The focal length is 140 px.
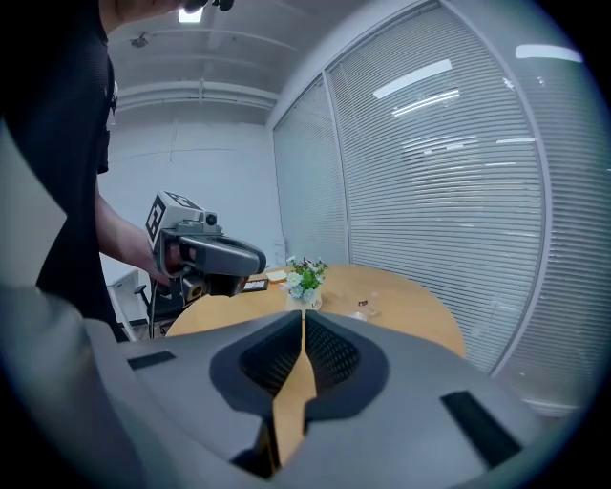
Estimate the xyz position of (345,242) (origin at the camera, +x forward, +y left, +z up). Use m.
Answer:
(1.052, -0.290, -0.004)

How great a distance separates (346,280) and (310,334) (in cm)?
62.6

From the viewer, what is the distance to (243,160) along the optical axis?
168.4cm

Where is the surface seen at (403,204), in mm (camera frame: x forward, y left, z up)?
(663, -510, 192)

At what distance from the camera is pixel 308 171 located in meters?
1.26

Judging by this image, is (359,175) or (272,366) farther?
(359,175)

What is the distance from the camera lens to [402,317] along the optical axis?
1.188 feet

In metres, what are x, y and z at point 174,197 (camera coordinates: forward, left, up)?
(0.162, 0.192, 0.065)

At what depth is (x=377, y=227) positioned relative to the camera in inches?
32.15

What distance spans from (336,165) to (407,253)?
30.12 inches

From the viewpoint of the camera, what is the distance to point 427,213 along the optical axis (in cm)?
56.8

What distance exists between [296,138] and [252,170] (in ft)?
2.45

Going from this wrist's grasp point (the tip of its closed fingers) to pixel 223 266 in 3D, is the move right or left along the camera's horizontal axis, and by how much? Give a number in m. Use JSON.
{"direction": "left", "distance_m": 0.079}

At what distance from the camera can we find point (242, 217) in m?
1.74

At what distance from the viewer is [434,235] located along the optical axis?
55.0 centimetres

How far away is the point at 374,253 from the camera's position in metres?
0.86

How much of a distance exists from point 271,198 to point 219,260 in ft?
6.07

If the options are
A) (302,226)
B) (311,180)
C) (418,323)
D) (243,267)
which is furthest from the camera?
(302,226)

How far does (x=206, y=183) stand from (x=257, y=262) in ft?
6.44

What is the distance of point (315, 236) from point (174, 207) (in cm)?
122.3

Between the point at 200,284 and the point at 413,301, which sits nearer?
the point at 200,284

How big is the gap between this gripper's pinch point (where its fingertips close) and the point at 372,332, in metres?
0.06

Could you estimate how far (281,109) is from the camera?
140.8 cm

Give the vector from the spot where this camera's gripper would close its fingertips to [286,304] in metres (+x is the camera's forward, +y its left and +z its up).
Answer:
(0.340, 0.056, -0.151)

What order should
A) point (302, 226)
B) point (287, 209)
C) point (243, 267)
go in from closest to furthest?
point (243, 267) < point (302, 226) < point (287, 209)

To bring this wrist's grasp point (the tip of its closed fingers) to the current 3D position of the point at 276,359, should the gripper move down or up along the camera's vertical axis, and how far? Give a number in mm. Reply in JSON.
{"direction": "down", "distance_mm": 23}

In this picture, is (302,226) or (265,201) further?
(265,201)
